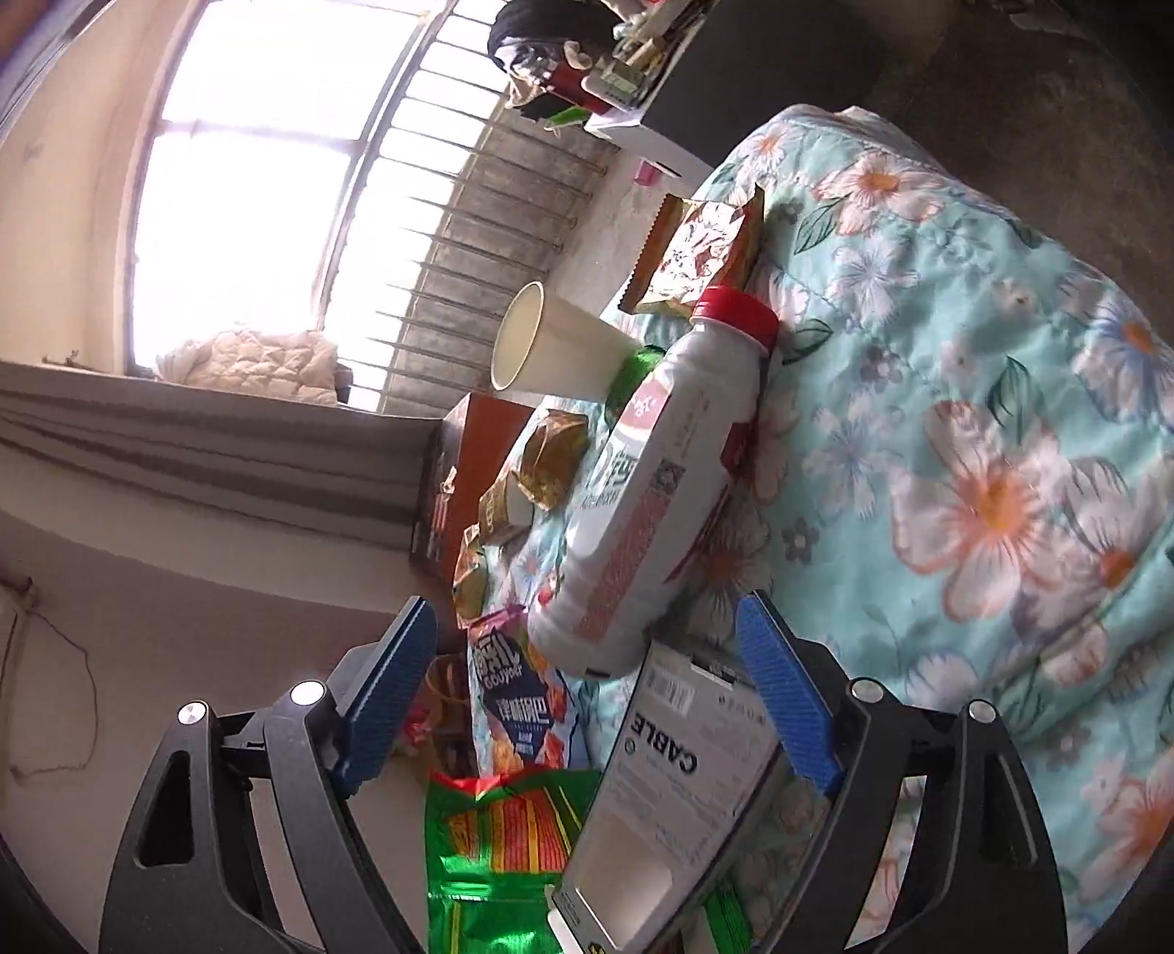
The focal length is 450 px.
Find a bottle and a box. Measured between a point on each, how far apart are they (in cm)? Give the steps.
Bottle: pixel (661, 470), depth: about 18.5 cm
Box: pixel (683, 793), depth: about 14.9 cm
Difference in the image plane: about 13.1 cm
Depth difference = 18.5 - 14.9 = 3.6 cm
Straight-line distance = sqrt(difference in the image plane^2 + depth difference^2) = sqrt(13.1^2 + 3.6^2) = 13.6 cm
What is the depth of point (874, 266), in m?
0.141
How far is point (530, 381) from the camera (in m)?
0.274
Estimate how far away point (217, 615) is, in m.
1.017
